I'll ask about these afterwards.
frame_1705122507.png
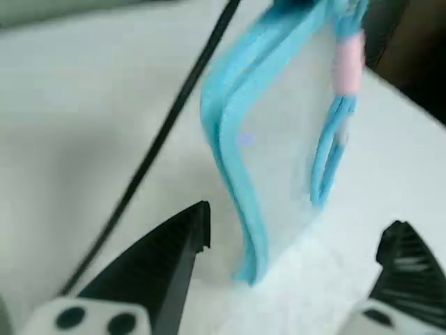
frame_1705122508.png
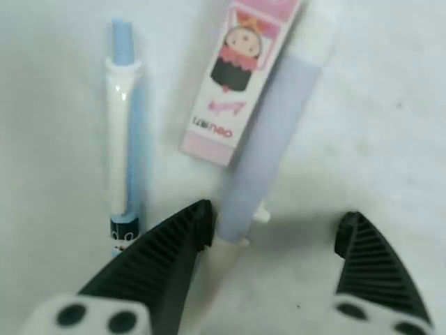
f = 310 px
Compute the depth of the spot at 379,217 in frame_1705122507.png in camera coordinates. 338 millimeters.
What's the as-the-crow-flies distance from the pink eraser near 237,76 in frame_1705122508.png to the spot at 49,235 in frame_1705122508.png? ~103 millimeters
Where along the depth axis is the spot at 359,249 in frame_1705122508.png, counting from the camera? Approximately 99 millimeters.
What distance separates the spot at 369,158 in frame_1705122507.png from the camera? Approximately 389 millimeters.
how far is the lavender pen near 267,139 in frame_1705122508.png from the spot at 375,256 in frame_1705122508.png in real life That's roughly 48 millimeters.
